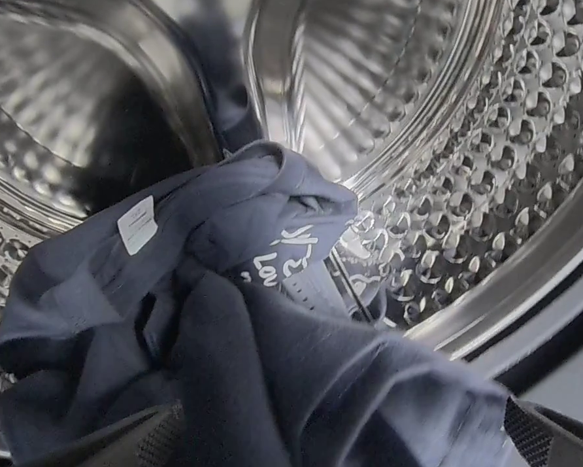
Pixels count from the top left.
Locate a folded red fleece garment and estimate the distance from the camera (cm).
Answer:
not found
In terms of depth, which comes first from the camera: the spot at [378, 186] or the drum seen at [100, 75]?
Answer:
drum seen at [100, 75]
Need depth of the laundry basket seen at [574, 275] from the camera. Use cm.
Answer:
no laundry basket in view
The spot at [502, 343]: less than 20 cm from camera?
Answer:
yes
which one is more distant the spot at [446, 148] or the spot at [114, 223]
Answer:
spot at [446, 148]
